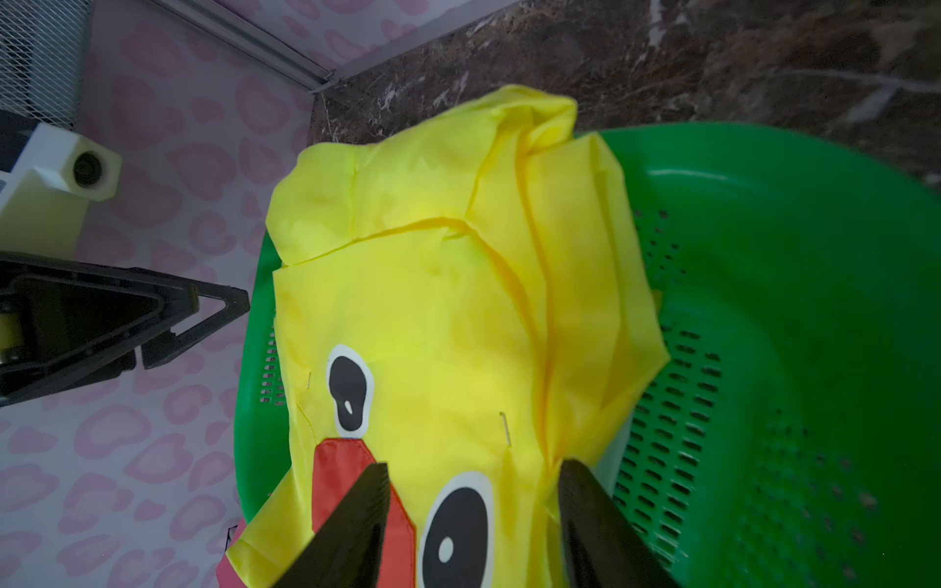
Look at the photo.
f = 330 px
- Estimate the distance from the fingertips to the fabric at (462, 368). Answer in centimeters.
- 4.1 cm.
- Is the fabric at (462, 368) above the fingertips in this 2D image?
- Yes.
